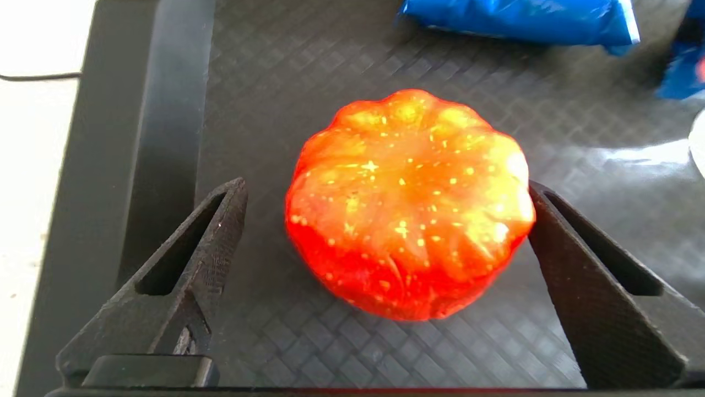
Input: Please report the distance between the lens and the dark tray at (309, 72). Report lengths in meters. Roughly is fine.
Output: Roughly 0.17 meters from the viewpoint.
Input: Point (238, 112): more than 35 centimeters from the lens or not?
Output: no
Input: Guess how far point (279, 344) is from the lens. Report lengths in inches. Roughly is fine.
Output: Approximately 6 inches.
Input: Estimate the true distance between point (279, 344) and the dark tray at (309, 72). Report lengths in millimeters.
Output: It's about 123 millimeters.
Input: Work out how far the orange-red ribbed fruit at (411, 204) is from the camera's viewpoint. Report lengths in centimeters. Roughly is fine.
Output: 10 centimeters.
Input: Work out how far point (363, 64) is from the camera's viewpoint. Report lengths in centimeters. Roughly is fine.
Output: Close to 18 centimeters.
